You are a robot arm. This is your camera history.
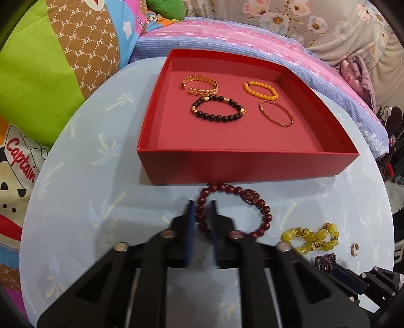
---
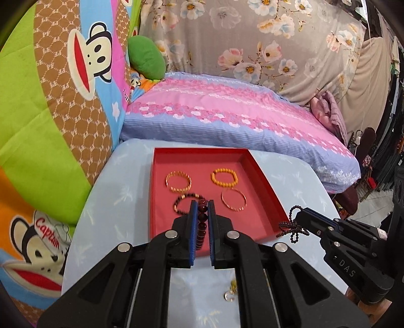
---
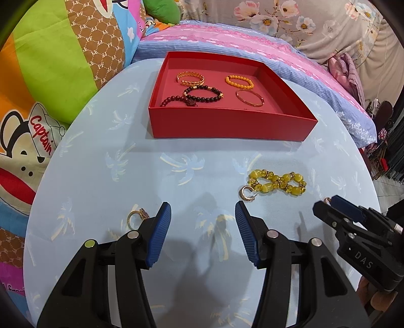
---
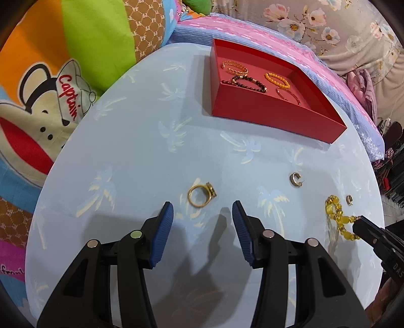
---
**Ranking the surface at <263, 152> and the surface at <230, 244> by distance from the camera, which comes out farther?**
The surface at <263, 152>

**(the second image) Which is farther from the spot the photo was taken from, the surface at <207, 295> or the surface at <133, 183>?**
The surface at <133, 183>

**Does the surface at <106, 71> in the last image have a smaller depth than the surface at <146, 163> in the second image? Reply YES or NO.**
YES

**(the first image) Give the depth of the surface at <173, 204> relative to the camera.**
0.126 m

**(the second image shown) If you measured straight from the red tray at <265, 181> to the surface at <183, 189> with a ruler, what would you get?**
0.180 m

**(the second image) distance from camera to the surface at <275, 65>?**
0.929 m

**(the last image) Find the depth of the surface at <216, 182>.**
0.147 m

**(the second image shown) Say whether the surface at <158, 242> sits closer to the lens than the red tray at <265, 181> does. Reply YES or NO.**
YES

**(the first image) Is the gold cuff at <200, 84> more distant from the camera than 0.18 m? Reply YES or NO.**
YES

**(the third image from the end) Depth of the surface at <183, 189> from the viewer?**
0.321 m

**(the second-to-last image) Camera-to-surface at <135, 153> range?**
0.177 m

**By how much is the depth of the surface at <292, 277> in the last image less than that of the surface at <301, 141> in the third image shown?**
0.119 m

